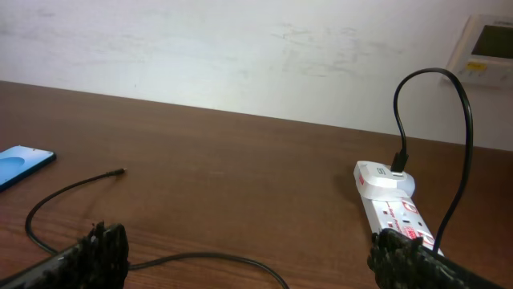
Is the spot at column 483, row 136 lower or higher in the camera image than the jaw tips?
Higher
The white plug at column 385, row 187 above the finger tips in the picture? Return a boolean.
True
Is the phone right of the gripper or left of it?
Left
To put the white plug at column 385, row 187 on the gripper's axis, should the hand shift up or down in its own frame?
Down
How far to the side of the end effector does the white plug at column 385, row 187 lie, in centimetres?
17cm right
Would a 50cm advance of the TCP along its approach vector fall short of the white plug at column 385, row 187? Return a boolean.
False
